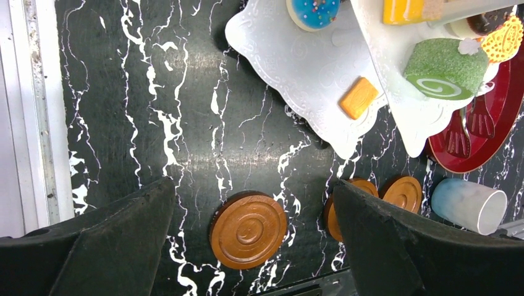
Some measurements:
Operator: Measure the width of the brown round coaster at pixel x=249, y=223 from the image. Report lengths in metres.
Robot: ~0.108m
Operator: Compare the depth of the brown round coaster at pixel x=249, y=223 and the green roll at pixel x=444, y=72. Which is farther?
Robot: the brown round coaster
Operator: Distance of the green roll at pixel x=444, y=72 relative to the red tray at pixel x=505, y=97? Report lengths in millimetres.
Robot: ~506mm
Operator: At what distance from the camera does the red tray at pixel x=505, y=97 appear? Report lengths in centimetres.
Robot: ~55.8cm
